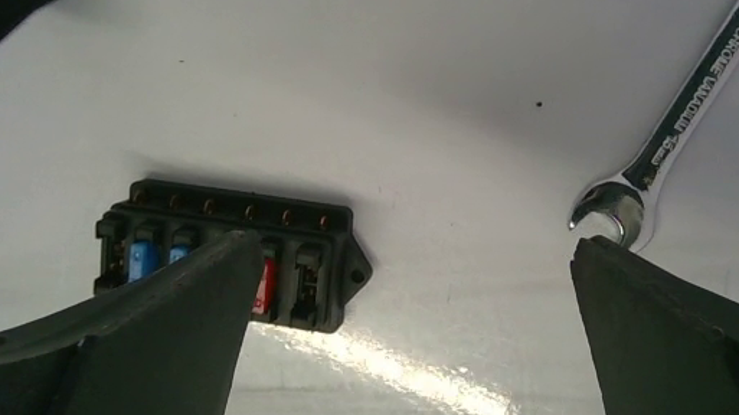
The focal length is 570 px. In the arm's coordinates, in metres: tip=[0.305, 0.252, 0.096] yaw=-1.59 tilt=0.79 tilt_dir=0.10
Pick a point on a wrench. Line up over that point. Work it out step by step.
Wrench: at (617, 206)
Where the gripper would land: (439, 204)
Offset right in the picture ≈ 0.070 m
Offset up in the picture ≈ 0.000 m
Picture right, in the arm's axes = (cos(yaw), sin(yaw)) = (cos(-1.59), sin(-1.59)) = (-0.019, -1.000)
Picture up, in the arm's axes = (-sin(yaw), cos(yaw)) = (1.000, -0.019)
Move = offset right × picture right + offset up × picture up = 0.070 × (-0.019, -1.000) + 0.000 × (1.000, -0.019) = (-0.001, -0.070) m
Target = tip + move = (0.305, 0.252) + (-0.001, -0.070) = (0.304, 0.182) m
Distance to move = √((-0.001)² + (-0.070)²) = 0.070 m
Lined up already (within 0.02 m)? 0.070 ≥ 0.02, so no
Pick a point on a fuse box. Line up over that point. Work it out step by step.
Fuse box: at (316, 267)
Where the gripper would land: (439, 204)
Offset right in the picture ≈ -0.042 m
Offset up in the picture ≈ -0.020 m
Picture right, in the arm's axes = (cos(yaw), sin(yaw)) = (cos(-1.59), sin(-1.59)) = (-0.019, -1.000)
Picture up, in the arm's axes = (-sin(yaw), cos(yaw)) = (1.000, -0.019)
Move = offset right × picture right + offset up × picture up = -0.042 × (-0.019, -1.000) + (-0.020) × (1.000, -0.019) = (-0.019, 0.042) m
Target = tip + move = (0.305, 0.252) + (-0.019, 0.042) = (0.286, 0.294) m
Distance to move = √((-0.019)² + 0.042²) = 0.046 m
Lined up already (within 0.02 m)? 0.046 ≥ 0.02, so no
